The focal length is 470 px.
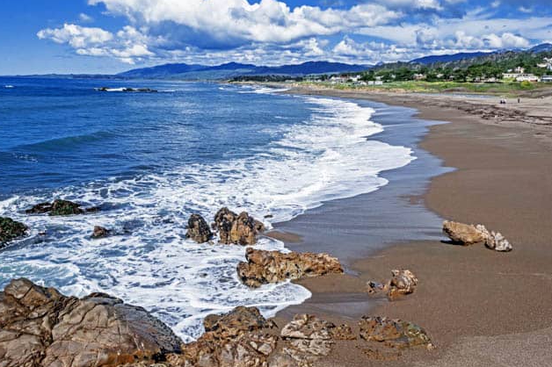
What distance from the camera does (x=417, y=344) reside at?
287 inches

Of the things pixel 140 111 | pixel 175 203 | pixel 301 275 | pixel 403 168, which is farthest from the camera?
pixel 140 111

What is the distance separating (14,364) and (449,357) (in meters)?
6.15

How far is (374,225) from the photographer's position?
13672 mm

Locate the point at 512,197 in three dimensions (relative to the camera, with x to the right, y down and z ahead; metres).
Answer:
(8.10, 0.47, 16.34)

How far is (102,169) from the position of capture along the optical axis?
22102 millimetres

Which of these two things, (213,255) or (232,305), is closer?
(232,305)

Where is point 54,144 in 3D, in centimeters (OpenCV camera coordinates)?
(-1380, -243, 2844)

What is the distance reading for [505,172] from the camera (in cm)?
2036

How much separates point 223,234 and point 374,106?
5858 centimetres

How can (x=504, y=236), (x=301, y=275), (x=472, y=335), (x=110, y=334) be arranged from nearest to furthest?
(x=110, y=334) < (x=472, y=335) < (x=301, y=275) < (x=504, y=236)

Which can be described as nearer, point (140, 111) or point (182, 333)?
point (182, 333)

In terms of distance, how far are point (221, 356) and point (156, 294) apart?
10.7 ft

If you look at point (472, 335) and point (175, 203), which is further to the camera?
point (175, 203)

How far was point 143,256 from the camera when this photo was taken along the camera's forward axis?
1149cm

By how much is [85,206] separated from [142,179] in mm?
4645

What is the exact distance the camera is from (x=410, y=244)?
12073 mm

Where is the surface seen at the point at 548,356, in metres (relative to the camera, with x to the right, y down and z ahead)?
(4.03, 2.56, 7.05)

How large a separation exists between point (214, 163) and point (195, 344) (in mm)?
18030

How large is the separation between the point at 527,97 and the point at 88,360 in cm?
8568

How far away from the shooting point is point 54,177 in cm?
2017

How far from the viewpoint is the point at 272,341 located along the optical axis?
7.06 metres

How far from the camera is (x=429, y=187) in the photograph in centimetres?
1815
